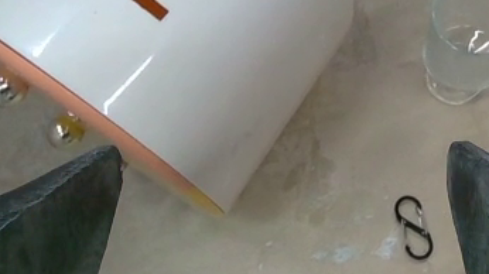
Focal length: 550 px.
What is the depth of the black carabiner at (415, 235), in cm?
42.9
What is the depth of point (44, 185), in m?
0.11
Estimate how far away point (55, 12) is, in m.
0.26
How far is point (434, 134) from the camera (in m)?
0.48
